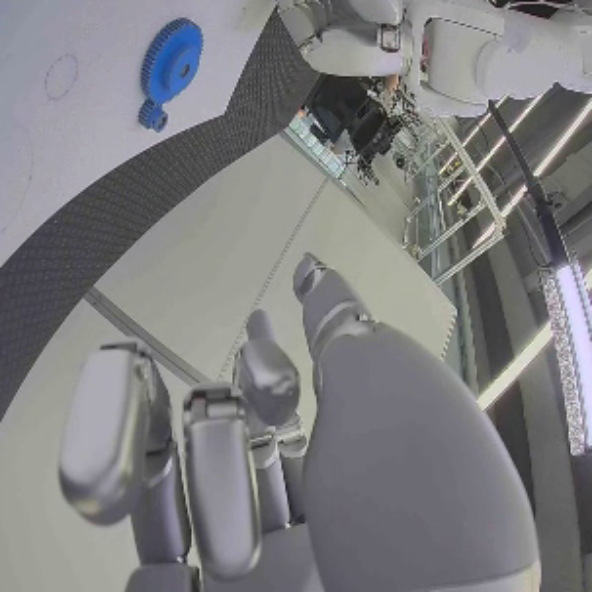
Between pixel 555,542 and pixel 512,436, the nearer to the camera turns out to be pixel 555,542.
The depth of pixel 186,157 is 33 centimetres.
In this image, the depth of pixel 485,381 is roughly 196 centimetres.
